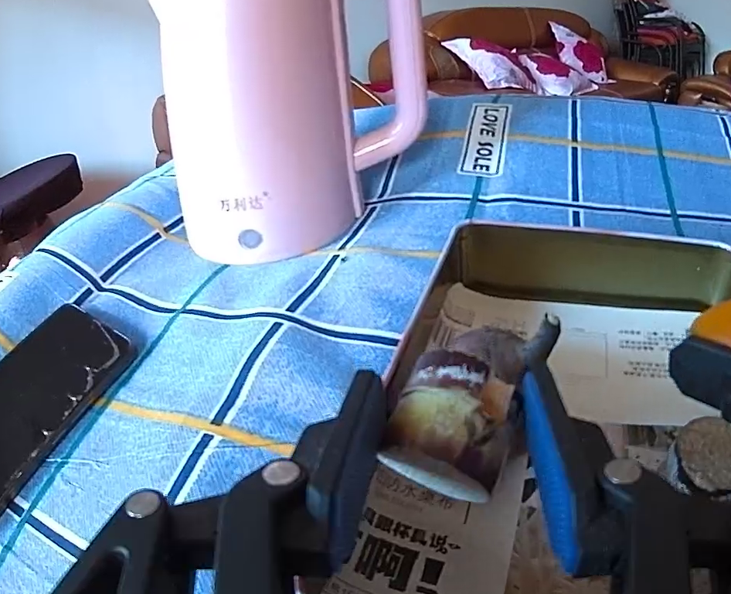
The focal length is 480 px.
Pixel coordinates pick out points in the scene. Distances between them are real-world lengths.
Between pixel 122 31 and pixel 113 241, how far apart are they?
6.277ft

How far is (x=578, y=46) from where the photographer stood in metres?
2.526

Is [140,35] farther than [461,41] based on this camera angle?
No

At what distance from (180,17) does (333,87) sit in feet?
0.378

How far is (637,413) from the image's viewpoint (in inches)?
6.82

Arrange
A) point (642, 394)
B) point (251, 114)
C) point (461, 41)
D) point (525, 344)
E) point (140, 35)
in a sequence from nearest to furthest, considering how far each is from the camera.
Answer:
point (525, 344), point (642, 394), point (251, 114), point (140, 35), point (461, 41)

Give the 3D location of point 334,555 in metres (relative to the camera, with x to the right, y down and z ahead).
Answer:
(-0.007, 0.044, 0.073)

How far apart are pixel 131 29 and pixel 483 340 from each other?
2.175 metres

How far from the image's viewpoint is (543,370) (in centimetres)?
11.3

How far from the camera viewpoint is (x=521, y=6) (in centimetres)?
275.8

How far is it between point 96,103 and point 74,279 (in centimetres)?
191.4

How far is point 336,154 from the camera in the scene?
31.7cm

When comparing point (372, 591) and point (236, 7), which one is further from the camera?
point (236, 7)

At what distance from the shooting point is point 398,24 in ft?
0.917

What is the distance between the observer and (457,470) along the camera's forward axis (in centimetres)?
10.4

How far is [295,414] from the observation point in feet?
0.653

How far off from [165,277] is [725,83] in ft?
11.799

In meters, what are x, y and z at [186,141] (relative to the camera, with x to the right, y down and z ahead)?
(-0.122, -0.099, 0.287)

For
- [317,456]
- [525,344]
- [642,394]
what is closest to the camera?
[317,456]

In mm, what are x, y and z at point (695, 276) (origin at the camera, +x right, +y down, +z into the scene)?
(170, -8, 201)

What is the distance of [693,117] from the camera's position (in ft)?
1.132

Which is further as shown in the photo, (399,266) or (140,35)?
(140,35)

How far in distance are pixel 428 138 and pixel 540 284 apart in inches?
8.32
